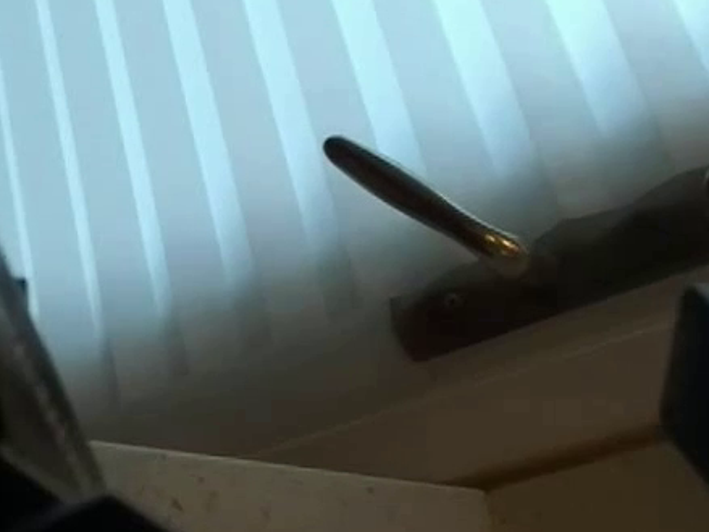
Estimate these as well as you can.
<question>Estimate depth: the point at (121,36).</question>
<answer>729mm.</answer>
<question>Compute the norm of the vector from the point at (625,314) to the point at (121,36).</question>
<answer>350mm.</answer>
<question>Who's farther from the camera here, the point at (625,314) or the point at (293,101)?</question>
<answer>The point at (293,101).</answer>
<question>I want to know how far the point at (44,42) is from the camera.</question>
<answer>760mm.</answer>
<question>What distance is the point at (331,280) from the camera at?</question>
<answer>632mm.</answer>
